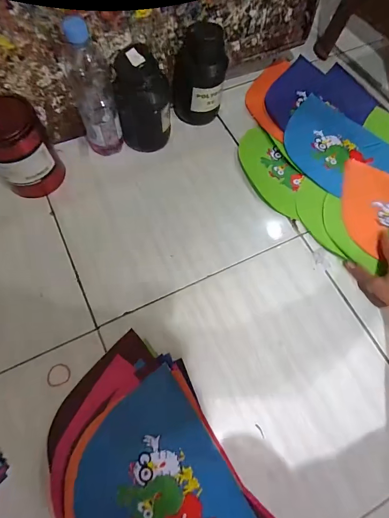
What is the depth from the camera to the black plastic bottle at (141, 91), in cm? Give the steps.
Edge pixels: (133, 44), (153, 152)
Actual size parallel to the image plane ~ 20.7 cm
Size in the image = sqrt((153 - 133)**2 + (152 - 44)**2) = 110 px
Focal length ~ 310 px
Depth = focal length * actual size / size in the image = 310 * 20.7 / 110 = 58.3 cm
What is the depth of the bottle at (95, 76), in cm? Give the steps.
Edge pixels: (73, 15), (108, 155)
Actual size parallel to the image plane ~ 25.1 cm
Size in the image = sqrt((108 - 73)**2 + (155 - 15)**2) = 144 px
Depth = focal length * actual size / size in the image = 310 * 25.1 / 144 = 54.0 cm
